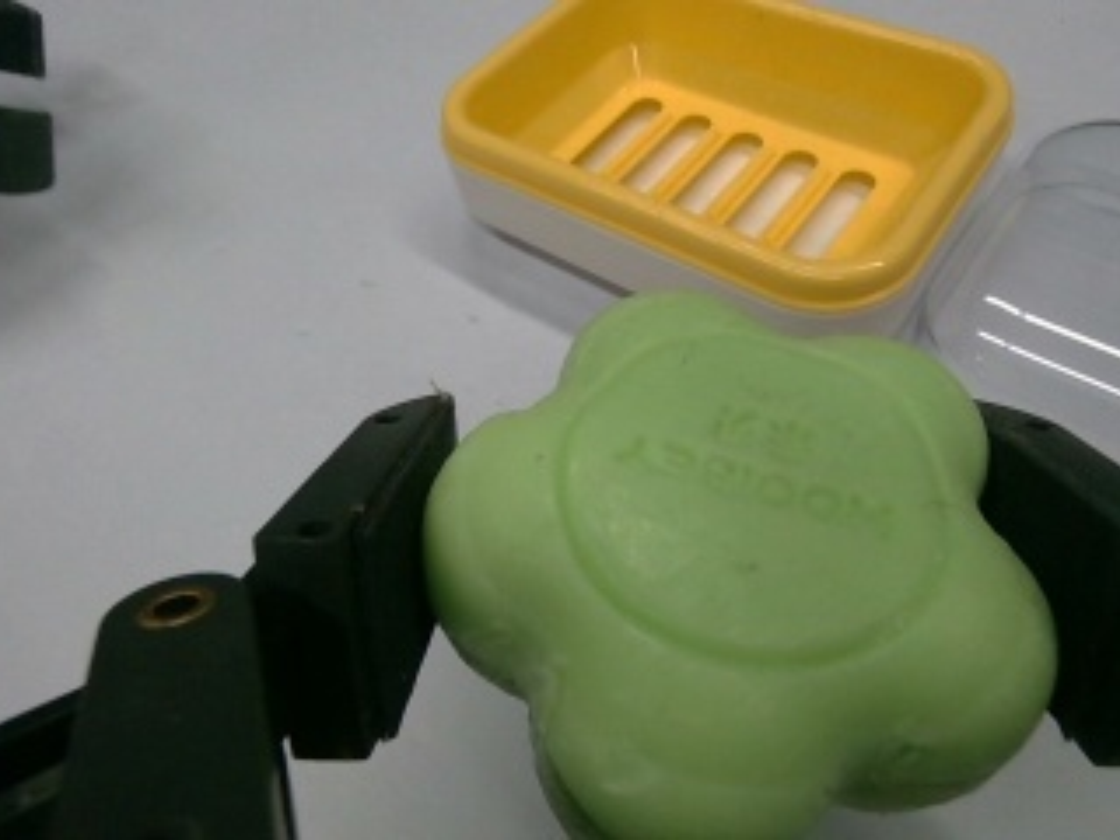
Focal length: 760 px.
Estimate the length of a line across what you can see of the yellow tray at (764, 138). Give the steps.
Actual size ~ 13.1 cm
Opposite edges: (446, 103), (975, 185)
Apparent size = sqrt((975 - 446)**2 + (185 - 103)**2) = 535 px
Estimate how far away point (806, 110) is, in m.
0.216
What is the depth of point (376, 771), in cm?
14.6
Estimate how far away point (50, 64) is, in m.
0.298
